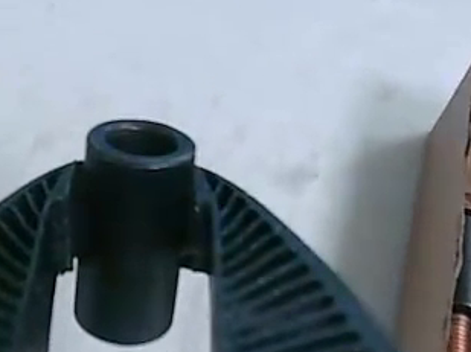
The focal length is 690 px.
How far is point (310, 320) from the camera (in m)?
0.09
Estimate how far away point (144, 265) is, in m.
0.12
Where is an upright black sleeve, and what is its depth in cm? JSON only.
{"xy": [134, 236], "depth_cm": 11.9}
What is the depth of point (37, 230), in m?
0.11
